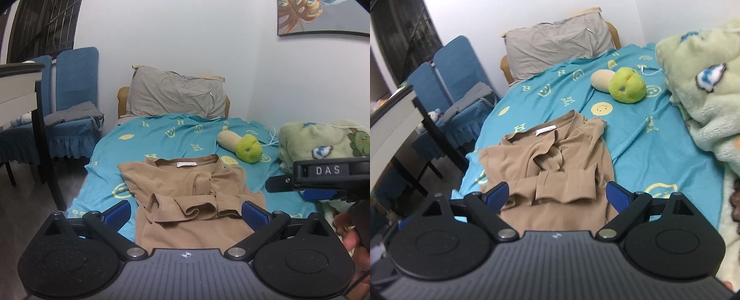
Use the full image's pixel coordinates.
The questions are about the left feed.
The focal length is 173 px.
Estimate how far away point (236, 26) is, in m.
1.089
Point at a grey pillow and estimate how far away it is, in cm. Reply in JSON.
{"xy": [175, 94], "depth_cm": 105.7}
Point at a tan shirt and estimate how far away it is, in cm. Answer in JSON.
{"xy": [185, 188], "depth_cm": 39.3}
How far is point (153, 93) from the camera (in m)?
1.025
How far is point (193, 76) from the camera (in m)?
1.166
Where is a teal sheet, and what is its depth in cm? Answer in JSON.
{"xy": [161, 138], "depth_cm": 69.1}
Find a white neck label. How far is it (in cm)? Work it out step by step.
Location: (186, 164)
Edge pixels: (176, 165), (196, 163)
Span in the image = √((196 - 176)² + (165 - 163)²) = 20 px
Real span ≈ 6.0 cm
Depth = focal length × real span / span in the image = 173 × 6.0 / 20 = 51.9 cm
